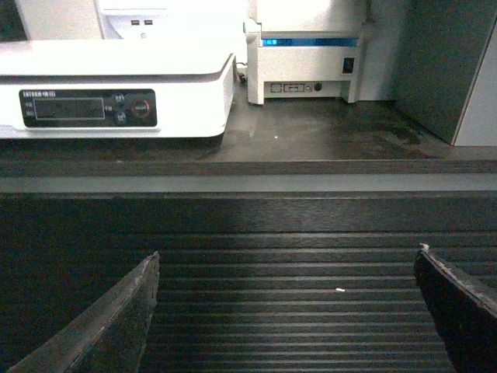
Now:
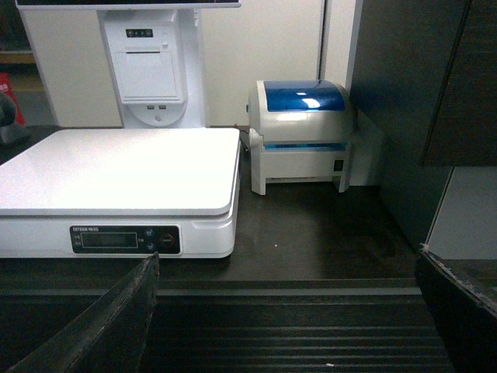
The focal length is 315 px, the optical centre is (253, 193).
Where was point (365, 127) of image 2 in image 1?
[380, 16]
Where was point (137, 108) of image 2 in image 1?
[121, 23]
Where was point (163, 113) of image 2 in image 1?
[149, 29]
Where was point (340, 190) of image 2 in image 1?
[350, 100]
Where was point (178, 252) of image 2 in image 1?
[155, 124]
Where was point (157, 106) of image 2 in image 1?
[142, 20]
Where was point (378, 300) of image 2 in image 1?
[401, 194]
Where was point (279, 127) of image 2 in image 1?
[279, 13]
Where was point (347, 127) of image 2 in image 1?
[359, 15]
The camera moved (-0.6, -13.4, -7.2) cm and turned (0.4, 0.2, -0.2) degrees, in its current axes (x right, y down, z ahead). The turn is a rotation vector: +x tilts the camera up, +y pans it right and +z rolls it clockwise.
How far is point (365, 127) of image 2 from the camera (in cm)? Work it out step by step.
Match in image 1: (380, 16)
Lens distortion: small
Without the rotation = (380, 16) rotated by (-0.4, -0.2, 0.2) degrees = (379, 20)
Parallax in y = 20 − 127 = -107 px
Pixels from centre = 20 − 193 = -173 px
Depth = (focal length × move down − pixels from centre × move ahead) ÷ parallax = (315 × (-13.4) − (-173) × (-7.2)) ÷ (-107) = (-4221 − 1245.6) ÷ (-107) = -5466.6 ÷ (-107) = 51.1 cm
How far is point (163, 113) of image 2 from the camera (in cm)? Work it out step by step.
Match in image 1: (149, 29)
Lens distortion: small
Without the rotation = (149, 29) rotated by (-0.4, -0.2, 0.2) degrees = (149, 31)
Parallax in y = 31 − 113 = -82 px
Pixels from centre = 31 − 193 = -162 px
Depth = (focal length × move down − pixels from centre × move ahead) ÷ parallax = (315 × (-13.4) − (-162) × (-7.2)) ÷ (-82) = (-4221 − 1166.4) ÷ (-82) = -5387.4 ÷ (-82) = 65.7 cm
